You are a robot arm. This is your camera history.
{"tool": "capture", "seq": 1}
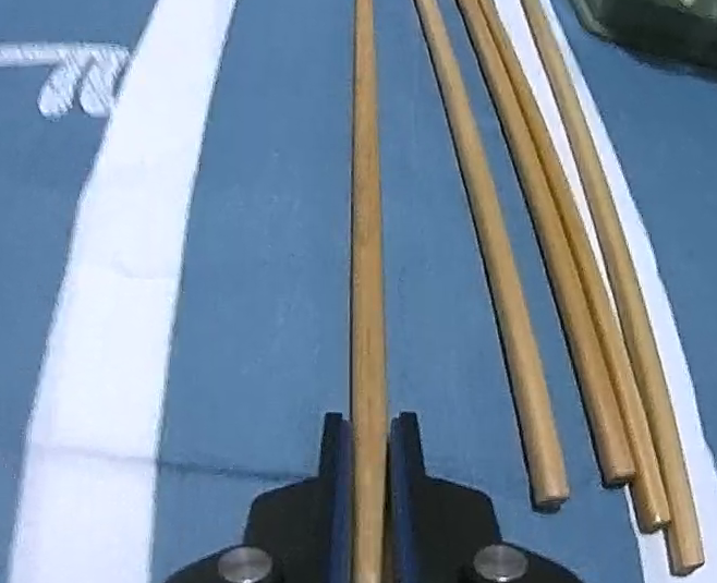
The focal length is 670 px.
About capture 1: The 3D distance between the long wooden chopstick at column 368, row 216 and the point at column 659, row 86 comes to 15.2 centimeters.
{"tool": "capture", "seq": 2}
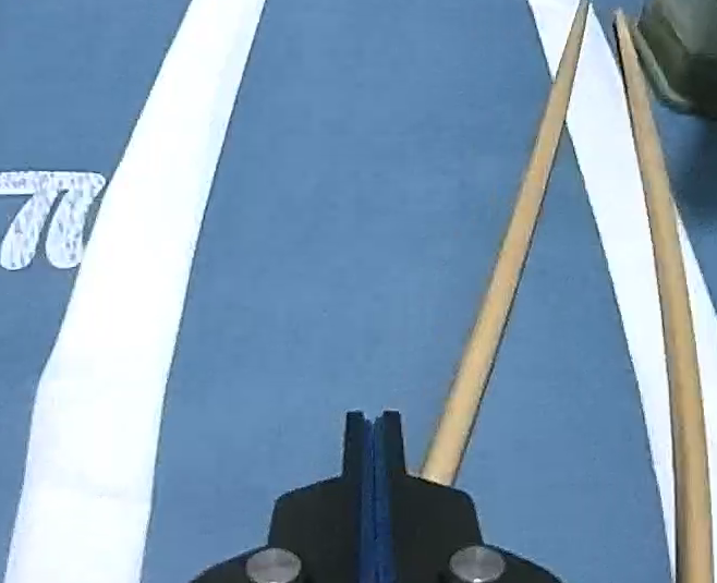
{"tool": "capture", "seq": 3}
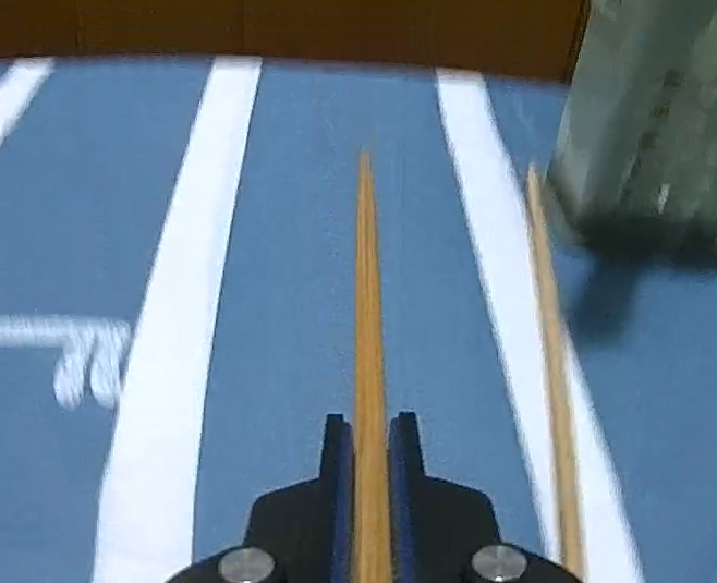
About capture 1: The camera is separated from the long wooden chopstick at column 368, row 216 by 17.2 centimeters.
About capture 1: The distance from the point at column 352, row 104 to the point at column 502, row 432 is 11.0 centimeters.
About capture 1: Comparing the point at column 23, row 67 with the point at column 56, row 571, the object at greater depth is the point at column 23, row 67.
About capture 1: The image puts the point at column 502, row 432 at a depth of 14.5 centimeters.
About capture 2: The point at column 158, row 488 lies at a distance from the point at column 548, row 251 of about 10.8 centimeters.
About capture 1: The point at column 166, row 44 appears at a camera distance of 20.4 centimeters.
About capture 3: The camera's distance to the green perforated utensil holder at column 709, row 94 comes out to 22.6 centimeters.
